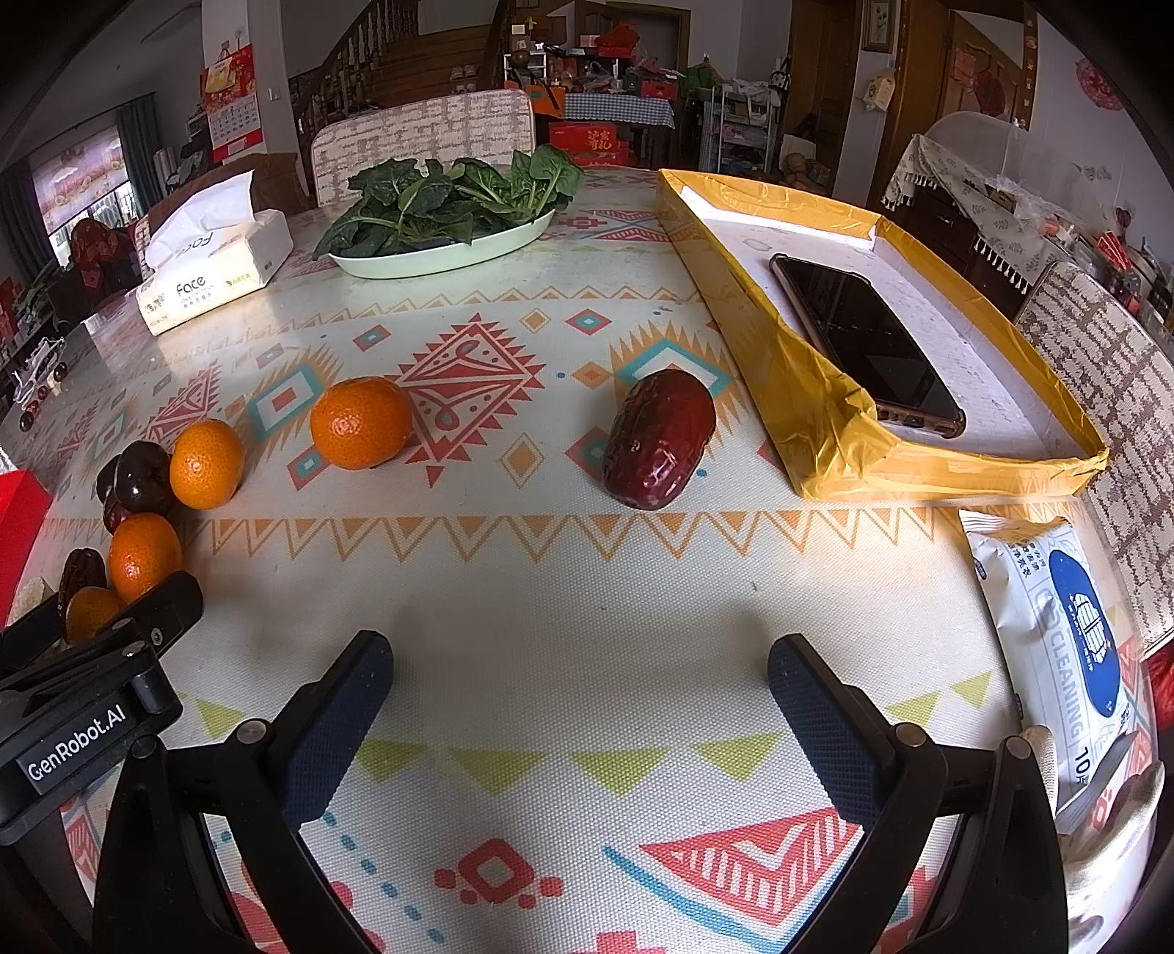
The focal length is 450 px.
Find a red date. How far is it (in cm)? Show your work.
Position in the image: (659, 439)
Edge pixels: (617, 411), (703, 454)
Size in the image = sqrt((703 - 617)**2 + (454 - 411)**2) = 96 px
Actual size ~ 2.9 cm
Distance from the camera = focal length * actual size / size in the image = 450 * 2.9 / 96 = 13.6 cm
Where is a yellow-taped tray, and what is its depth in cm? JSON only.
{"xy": [815, 412], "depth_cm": 12.5}
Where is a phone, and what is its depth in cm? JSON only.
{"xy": [866, 346], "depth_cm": 18.4}
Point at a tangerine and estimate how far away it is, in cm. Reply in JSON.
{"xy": [360, 423], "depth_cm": 13.0}
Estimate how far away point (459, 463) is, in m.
0.153
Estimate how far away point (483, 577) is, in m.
0.127
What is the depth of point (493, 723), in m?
0.103
